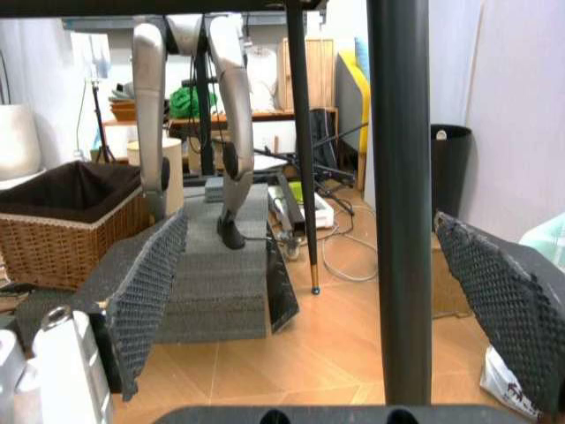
- Depth reading at pixel [493, 126]?
A) 33.0 in
B) 69.1 in
- A)
- Work out which of pixel [449, 367] and pixel [118, 185] is closer to the camera.
A) pixel [449, 367]
B) pixel [118, 185]
- A)
- Tell me the distance from the camera to pixel [228, 71].
A) 35.6 in
B) 22.8 in
- A)
- What distance separates pixel [442, 359] from the camera?
A) 18.8 in
B) 31.3 in
C) 52.2 in
- B)
- Is pixel [425, 266] nearer the camera than pixel [122, 169] is?
A) No
B) Yes
- B)
